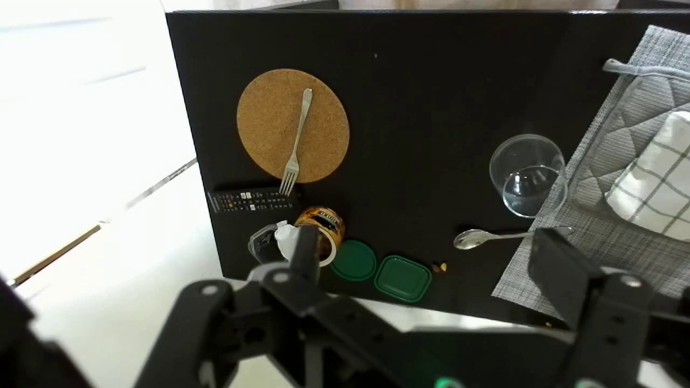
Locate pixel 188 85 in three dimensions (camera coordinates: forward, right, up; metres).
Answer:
(0.620, -0.249, 0.172)

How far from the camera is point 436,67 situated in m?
0.514

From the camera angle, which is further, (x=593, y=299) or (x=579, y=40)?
(x=579, y=40)

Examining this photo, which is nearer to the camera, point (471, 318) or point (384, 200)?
point (384, 200)

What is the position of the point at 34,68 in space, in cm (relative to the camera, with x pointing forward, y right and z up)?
(95.8, -75.6, 30.8)

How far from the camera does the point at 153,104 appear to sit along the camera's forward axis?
132.2cm

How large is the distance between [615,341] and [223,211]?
2.254 feet

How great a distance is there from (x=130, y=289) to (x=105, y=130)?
0.583 m

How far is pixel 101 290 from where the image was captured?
80.9 centimetres

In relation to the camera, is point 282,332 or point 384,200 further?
point 384,200

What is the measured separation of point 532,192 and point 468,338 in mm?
494

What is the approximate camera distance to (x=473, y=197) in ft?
1.962

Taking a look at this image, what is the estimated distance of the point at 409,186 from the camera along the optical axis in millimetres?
615

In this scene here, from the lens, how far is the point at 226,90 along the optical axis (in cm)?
60.8

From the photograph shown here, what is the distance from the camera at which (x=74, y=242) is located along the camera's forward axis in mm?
995

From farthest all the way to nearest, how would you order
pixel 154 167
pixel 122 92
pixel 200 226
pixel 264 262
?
pixel 154 167, pixel 122 92, pixel 200 226, pixel 264 262

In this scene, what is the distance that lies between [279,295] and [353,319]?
2.7 centimetres

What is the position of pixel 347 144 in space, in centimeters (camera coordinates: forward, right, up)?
(60.0, 0.0, 7.7)

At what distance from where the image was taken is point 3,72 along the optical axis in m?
0.899

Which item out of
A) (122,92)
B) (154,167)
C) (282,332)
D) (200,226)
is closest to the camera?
(282,332)

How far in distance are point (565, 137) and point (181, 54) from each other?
556 millimetres

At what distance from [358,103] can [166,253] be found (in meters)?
0.608

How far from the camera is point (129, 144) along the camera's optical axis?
123.3cm
